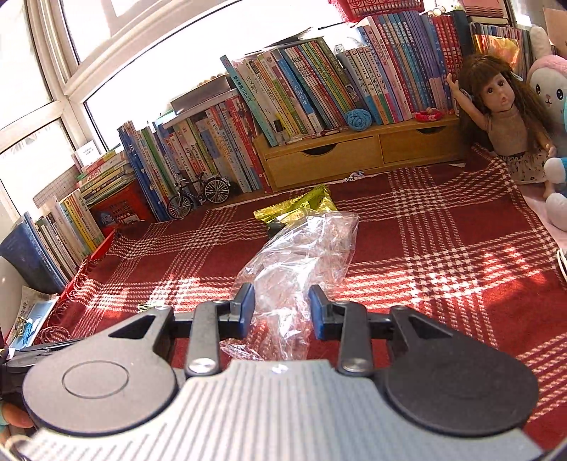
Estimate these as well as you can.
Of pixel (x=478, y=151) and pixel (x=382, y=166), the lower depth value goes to pixel (x=478, y=151).
